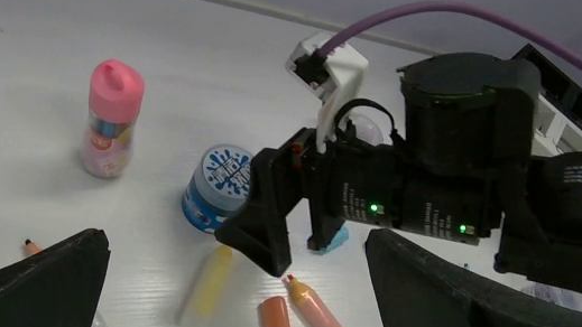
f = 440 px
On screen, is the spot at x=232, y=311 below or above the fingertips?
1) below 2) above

1) below

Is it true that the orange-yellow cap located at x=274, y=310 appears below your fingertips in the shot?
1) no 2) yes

2) yes

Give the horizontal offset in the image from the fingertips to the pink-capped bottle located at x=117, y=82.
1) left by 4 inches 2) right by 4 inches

1) left by 4 inches

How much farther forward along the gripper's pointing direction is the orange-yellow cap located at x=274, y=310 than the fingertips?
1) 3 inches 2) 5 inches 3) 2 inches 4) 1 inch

1) 3 inches

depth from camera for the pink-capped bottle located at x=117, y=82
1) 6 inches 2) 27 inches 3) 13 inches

3) 13 inches

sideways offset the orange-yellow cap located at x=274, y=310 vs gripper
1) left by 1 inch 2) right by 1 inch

2) right by 1 inch

